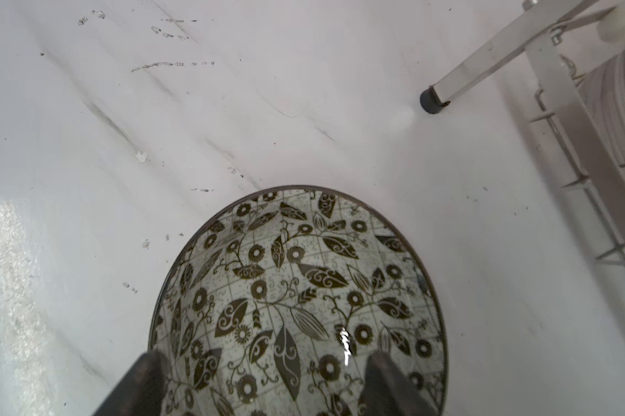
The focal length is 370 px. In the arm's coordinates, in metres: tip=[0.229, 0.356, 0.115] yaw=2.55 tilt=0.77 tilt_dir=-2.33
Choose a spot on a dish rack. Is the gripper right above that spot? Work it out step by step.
Dish rack: at (602, 186)
Spot straight below the gripper: (226, 329)
Gap right in the picture: about 0.148 m
Gap up in the picture: about 0.055 m
Picture right, in the arm's axes = (cos(yaw), sin(yaw)) = (cos(2.55), sin(2.55)) = (-0.830, 0.558)
Picture up, in the arm's axes = (-sin(yaw), cos(yaw)) = (-0.558, -0.830)
Move = gap right * picture right + gap up * picture up = 0.148 * (-0.830, 0.558) + 0.055 * (-0.558, -0.830) = (-0.154, 0.037) m
Goal = tip + move = (0.229, 0.356) + (-0.154, 0.037) = (0.075, 0.393) m
Distance to move = sqrt((-0.154)^2 + 0.037^2) = 0.158 m
Lined up (within 0.02 m)? 0.158 >= 0.02, so no
